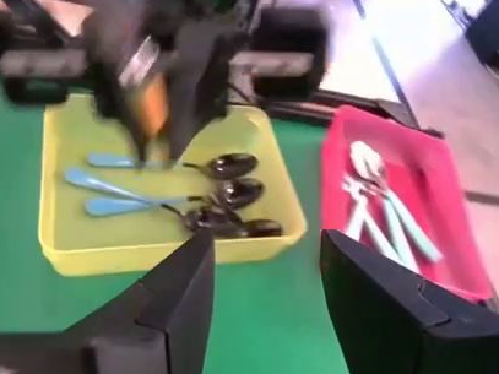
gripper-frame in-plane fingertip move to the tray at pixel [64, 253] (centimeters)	left 15 and down 11
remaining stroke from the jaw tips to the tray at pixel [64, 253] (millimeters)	191
